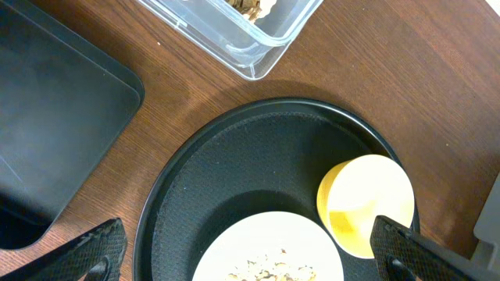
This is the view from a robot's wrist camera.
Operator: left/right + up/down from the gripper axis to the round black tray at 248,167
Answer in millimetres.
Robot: left by 2 and down by 91
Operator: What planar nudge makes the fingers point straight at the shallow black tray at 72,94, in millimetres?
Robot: left by 184 and up by 1
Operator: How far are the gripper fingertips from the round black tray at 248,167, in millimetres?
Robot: 212
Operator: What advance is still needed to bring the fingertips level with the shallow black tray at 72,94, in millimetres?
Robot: 184
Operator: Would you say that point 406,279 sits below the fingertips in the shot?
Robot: yes
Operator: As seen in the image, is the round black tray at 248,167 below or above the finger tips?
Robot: above
